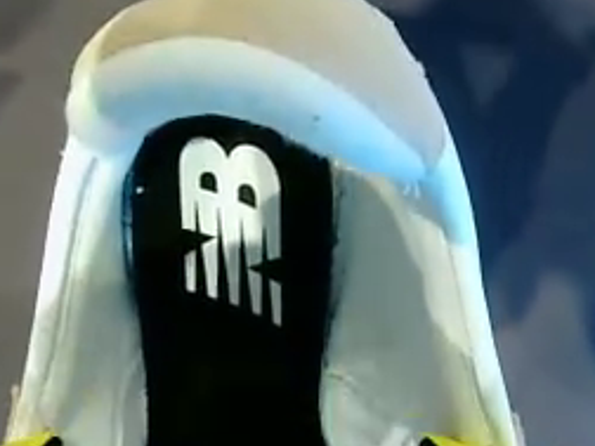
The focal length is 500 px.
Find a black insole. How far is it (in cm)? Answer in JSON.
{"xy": [227, 201], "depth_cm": 13.2}
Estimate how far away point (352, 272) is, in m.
0.133
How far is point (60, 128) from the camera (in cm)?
17.6
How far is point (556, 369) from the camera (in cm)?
17.4
